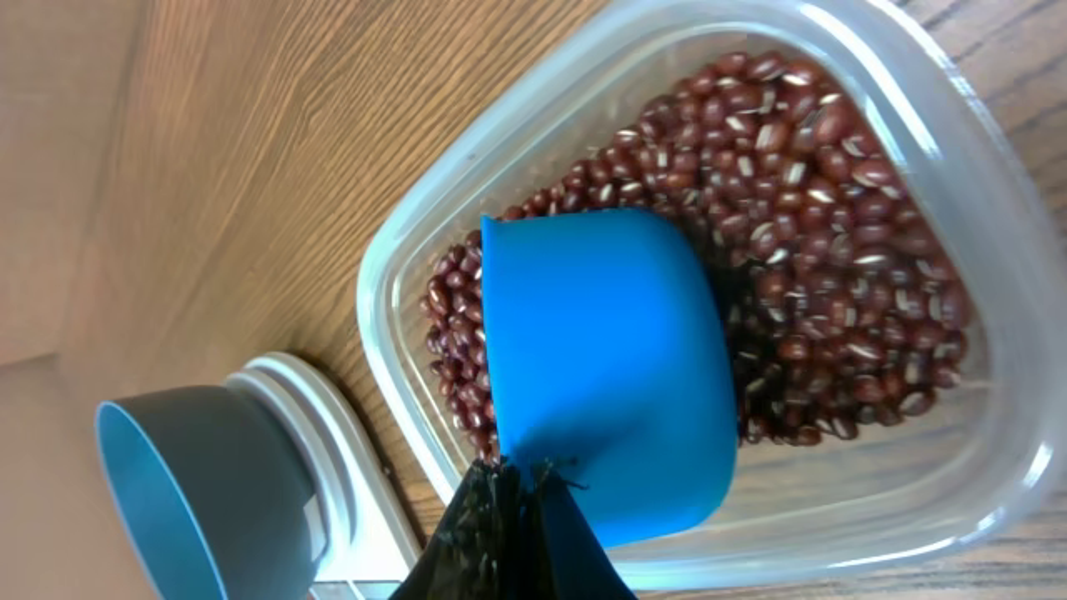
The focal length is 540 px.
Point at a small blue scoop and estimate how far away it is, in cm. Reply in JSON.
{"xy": [609, 364], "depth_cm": 10.1}
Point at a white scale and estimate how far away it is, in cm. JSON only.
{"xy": [357, 522], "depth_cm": 32.5}
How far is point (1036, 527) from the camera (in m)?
0.142
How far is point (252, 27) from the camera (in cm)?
29.6
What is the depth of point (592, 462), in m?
0.099
